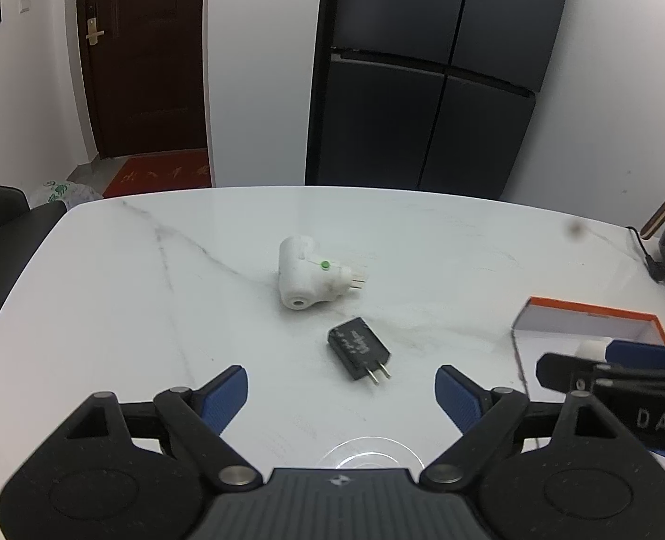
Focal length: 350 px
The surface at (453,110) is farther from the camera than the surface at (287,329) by 0.821 m.
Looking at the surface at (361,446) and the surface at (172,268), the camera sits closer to the surface at (361,446).
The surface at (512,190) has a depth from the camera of 1.420 m.
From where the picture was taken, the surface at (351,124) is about 1.158 m away.
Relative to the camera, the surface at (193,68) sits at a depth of 1.631 m.
